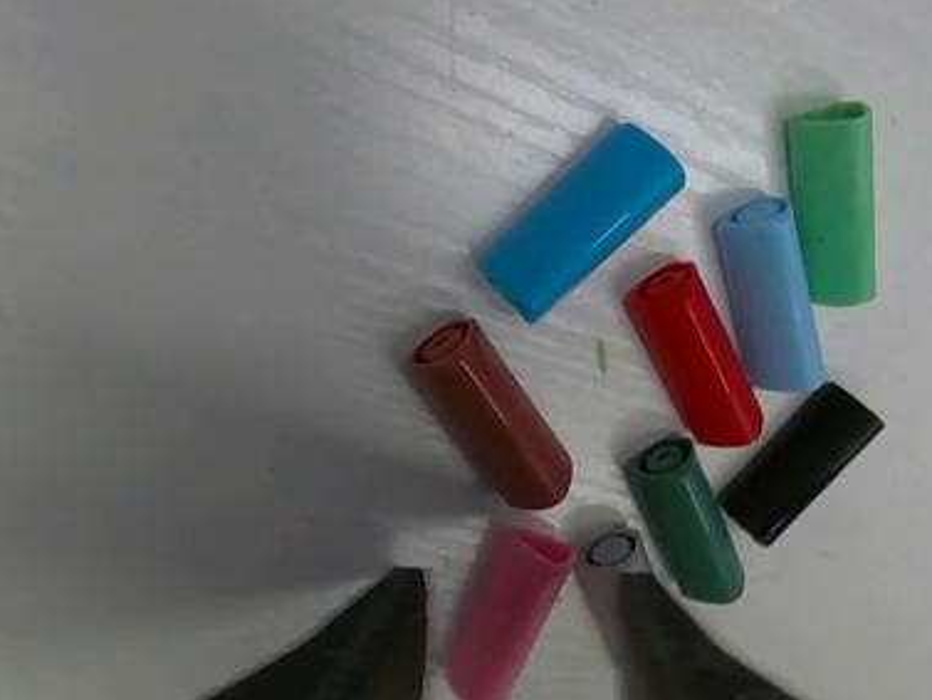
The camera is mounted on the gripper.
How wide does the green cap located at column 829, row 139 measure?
12mm
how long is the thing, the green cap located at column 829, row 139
30mm
